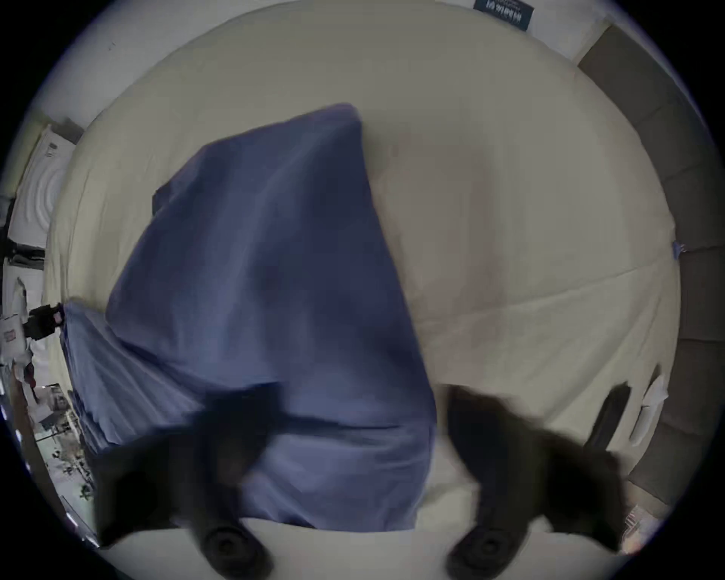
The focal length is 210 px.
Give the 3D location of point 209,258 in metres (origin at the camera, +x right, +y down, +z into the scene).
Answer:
(-0.096, -0.020, 0.111)

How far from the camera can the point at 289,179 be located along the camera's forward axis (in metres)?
0.103

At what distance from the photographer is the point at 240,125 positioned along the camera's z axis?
11.5cm

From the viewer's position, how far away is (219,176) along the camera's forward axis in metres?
0.110

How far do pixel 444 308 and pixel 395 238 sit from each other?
1.80 inches

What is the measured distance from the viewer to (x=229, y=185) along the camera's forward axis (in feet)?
0.363

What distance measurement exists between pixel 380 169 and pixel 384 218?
31 millimetres

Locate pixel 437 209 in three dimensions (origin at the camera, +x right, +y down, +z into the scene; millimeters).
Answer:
(42, -46, 111)

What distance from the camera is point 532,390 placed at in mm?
108

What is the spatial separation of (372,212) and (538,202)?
118mm

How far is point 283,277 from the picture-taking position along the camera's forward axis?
0.353 ft

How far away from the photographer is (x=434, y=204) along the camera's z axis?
0.363ft

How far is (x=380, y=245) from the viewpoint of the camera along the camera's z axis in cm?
11.2

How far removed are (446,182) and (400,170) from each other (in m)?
0.028

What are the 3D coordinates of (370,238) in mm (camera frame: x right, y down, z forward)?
(4, -28, 112)

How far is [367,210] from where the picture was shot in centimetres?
11.2

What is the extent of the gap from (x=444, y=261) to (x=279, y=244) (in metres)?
0.089

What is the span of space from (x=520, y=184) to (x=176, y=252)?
0.789 ft
